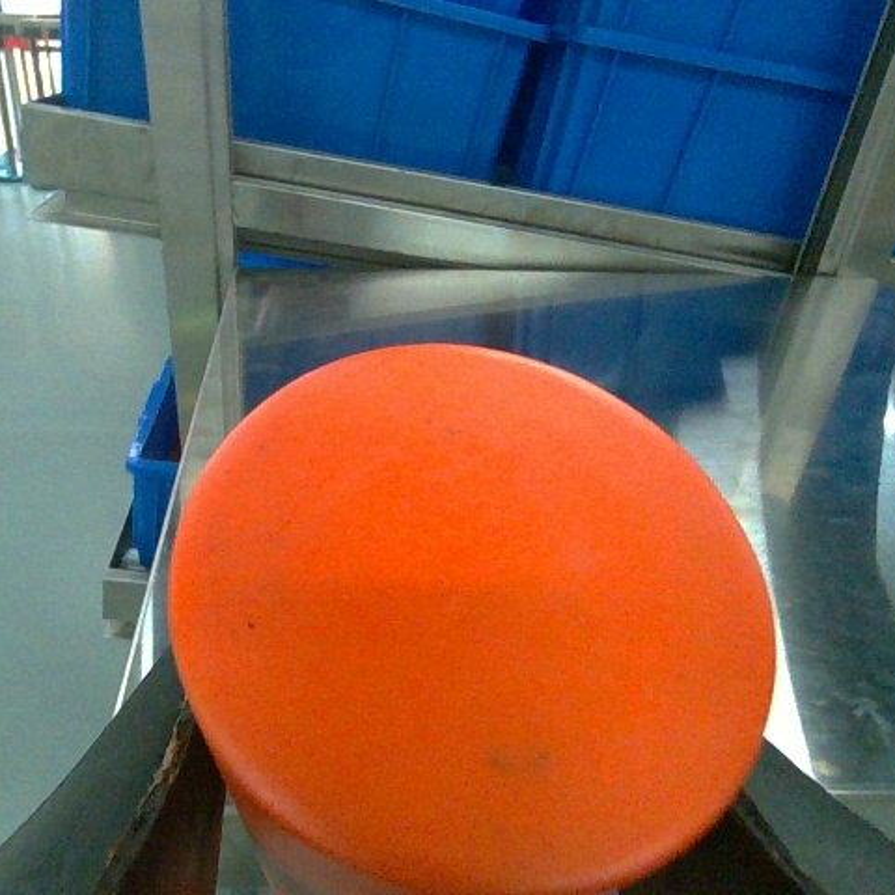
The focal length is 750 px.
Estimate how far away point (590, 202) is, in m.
0.739
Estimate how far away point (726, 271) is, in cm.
73.8
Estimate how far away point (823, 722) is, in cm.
26.3
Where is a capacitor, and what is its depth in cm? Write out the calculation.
Location: (476, 618)
Edges: (170, 619), (771, 619)
Apparent size = 771 - 170 = 601 px
True size ≈ 5.0 cm
Distance = focal length × true size / apparent size = 750 × 5.0 / 601 = 6.2 cm
